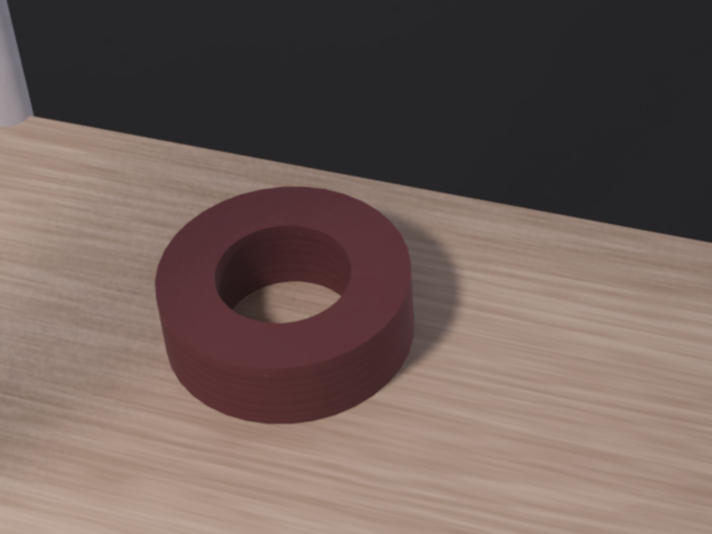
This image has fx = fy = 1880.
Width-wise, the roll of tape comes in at 2 inches.
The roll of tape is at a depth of 17 inches.
